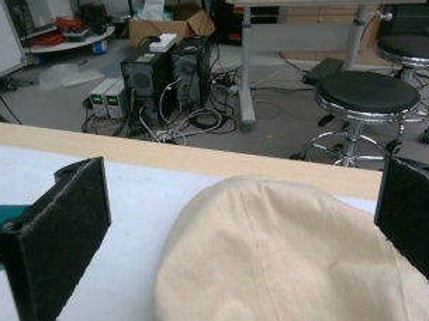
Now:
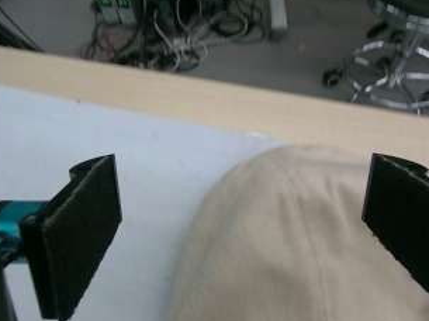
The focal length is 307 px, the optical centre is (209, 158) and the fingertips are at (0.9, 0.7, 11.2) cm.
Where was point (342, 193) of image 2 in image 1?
[268, 192]
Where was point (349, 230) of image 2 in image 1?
[275, 216]
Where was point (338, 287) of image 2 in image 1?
[270, 253]
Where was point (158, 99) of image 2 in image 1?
[148, 158]
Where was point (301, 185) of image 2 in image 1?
[242, 188]
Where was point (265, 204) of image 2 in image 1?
[220, 198]
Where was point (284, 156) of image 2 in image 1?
[234, 177]
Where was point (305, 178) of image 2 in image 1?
[245, 184]
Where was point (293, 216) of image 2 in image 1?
[237, 204]
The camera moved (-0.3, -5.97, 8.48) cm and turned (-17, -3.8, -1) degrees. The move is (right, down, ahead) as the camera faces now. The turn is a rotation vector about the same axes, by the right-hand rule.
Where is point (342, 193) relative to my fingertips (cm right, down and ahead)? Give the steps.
Same point in image 1: (268, 192)
Lens distortion: small
Corrected for the turn = (268, 192) rotated by (17, 3.8, 1) degrees = (291, 101)
Disparity in y = 101 - 193 = -92 px
Pixels from centre = 101 - 158 = -57 px
Depth = (focal length * move down - pixels from centre * move ahead) / disparity = (307 * (-5.97) - (-57) * 8.48) / (-92) = (-1832.79 - (-483.36)) / (-92) = -1349.43 / (-92) = 14.7 cm
Right of the camera = (x - centre x) * depth / focal length = (342 - 209) * 14.7 / 307 = 6.4 cm
Down from the camera = (y - centre y) * depth / focal length = (193 - 158) * 14.7 / 307 = 1.7 cm
From the fingertips = (right, down, depth) - fingertips = (6.4, 1.7, 14.7) - (0.9, 0.7, 11.2) = (5.5, 1.0, 3.5) cm
Would the fingertips close on that exact spot? no
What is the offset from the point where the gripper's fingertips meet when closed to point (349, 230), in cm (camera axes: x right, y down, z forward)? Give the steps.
Same point in image 1: (275, 216)
Lens distortion: small
Corrected for the turn = (275, 216) rotated by (17, 3.8, 1) degrees = (296, 126)
Disparity in y = 126 - 230 = -104 px
Pixels from centre = 126 - 158 = -32 px
Depth = (focal length * move down - pixels from centre * move ahead) / disparity = (307 * (-5.97) - (-32) * 8.48) / (-104) = (-1832.79 - (-271.36)) / (-104) = -1561.43 / (-104) = 15.0 cm
Right of the camera = (x - centre x) * depth / focal length = (349 - 209) * 15.0 / 307 = 6.8 cm
Down from the camera = (y - centre y) * depth / focal length = (230 - 158) * 15.0 / 307 = 3.5 cm
From the fingertips = (right, down, depth) - fingertips = (6.8, 3.5, 15.0) - (0.9, 0.7, 11.2) = (5.9, 2.8, 3.8) cm
Would the fingertips close on that exact spot? no
